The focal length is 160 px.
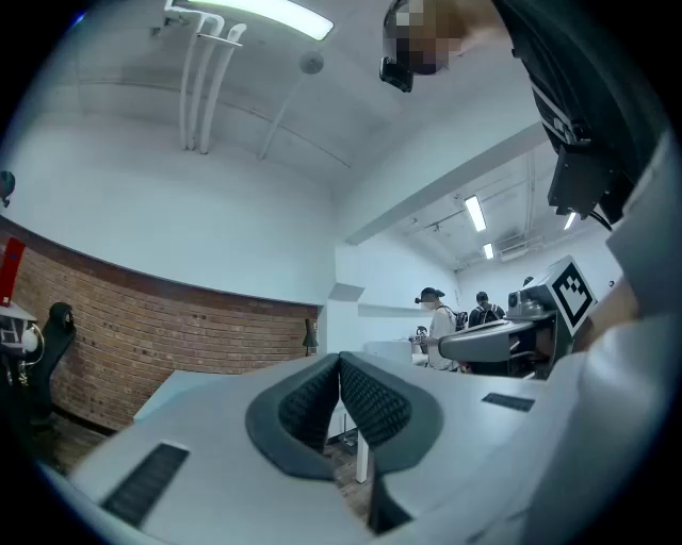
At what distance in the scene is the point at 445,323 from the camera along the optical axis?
5.567 ft

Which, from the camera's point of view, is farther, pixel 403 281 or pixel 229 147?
pixel 403 281

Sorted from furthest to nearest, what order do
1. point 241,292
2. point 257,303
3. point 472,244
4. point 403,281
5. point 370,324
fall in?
point 472,244
point 403,281
point 370,324
point 257,303
point 241,292

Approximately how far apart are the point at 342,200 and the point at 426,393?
224.1 centimetres

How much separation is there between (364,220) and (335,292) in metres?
0.807

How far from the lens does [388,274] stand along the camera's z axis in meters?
2.547

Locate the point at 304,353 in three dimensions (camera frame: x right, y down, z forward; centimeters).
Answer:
(-36.8, 84.0, 149.0)

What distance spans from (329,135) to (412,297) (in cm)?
288.7

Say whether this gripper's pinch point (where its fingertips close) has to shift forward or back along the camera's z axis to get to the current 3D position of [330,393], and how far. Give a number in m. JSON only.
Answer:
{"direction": "back", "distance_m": 0.021}

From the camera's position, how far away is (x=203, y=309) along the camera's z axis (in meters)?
1.057

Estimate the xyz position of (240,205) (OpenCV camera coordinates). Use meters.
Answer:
(-0.989, -0.638, 1.373)

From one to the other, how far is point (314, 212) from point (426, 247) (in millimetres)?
3259

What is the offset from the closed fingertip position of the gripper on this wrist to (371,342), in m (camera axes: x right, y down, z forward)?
(0.380, 0.861, 1.819)

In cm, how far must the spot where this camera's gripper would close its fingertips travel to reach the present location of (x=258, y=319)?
148.5

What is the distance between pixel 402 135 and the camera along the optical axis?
1365 mm

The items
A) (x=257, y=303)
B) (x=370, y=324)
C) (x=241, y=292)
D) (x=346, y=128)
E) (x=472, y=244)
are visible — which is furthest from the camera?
(x=472, y=244)

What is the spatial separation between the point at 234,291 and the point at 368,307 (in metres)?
1.580

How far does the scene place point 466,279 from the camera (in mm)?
4842

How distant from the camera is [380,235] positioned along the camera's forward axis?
2.788 m

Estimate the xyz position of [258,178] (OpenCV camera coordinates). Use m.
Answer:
(-0.948, -1.066, 1.587)

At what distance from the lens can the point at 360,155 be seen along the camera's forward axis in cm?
191.3

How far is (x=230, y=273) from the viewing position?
3.837 ft

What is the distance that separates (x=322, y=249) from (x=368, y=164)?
120.8 cm

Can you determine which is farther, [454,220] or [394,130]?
[454,220]

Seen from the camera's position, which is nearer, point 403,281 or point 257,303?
point 257,303

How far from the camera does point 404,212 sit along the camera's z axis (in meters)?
1.417

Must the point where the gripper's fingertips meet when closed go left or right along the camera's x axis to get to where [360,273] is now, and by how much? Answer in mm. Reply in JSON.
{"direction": "right", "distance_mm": 218}
